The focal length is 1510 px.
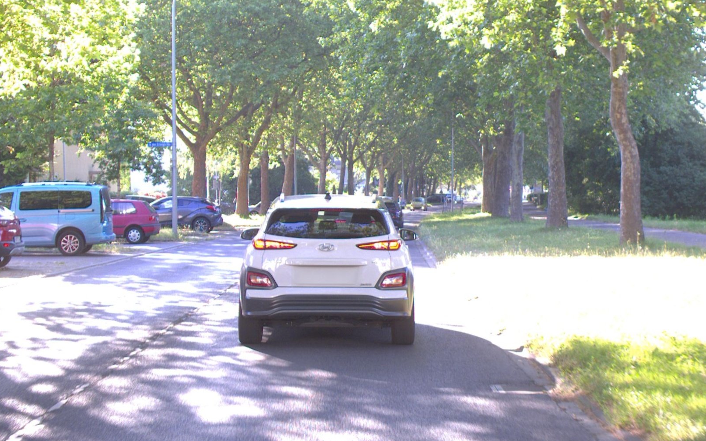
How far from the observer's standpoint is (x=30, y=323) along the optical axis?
18445mm

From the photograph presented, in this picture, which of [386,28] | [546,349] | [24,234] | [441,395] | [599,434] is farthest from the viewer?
[386,28]

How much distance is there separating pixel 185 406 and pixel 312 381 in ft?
5.75

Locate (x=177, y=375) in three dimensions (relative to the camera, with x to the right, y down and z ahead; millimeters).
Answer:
(-1516, 1334, 13010)

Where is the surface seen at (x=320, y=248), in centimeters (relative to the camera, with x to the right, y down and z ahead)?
(-31, 27, 1453)

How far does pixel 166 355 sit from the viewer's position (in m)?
14.7

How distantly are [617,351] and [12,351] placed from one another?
20.0ft

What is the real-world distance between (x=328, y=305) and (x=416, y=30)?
34712 millimetres

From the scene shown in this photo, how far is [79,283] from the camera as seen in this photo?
26.8m

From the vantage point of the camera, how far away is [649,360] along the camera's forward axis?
12325 millimetres

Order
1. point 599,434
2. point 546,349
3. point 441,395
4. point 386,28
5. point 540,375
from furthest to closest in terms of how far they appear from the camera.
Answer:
point 386,28
point 546,349
point 540,375
point 441,395
point 599,434

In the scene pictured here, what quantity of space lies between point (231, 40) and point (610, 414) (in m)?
54.6

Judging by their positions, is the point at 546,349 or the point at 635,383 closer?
the point at 635,383

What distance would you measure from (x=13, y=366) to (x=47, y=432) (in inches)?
154

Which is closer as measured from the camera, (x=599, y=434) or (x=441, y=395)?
(x=599, y=434)

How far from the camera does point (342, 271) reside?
1446 centimetres

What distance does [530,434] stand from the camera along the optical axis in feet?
32.3

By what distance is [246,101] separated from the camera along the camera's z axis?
74.9 metres

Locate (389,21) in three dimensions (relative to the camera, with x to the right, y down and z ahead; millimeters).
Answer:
(1188, -6427, 48812)

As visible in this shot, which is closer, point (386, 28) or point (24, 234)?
point (24, 234)

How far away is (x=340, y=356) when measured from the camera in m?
14.6

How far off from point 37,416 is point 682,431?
4505 millimetres

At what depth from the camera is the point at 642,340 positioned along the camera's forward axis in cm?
1386
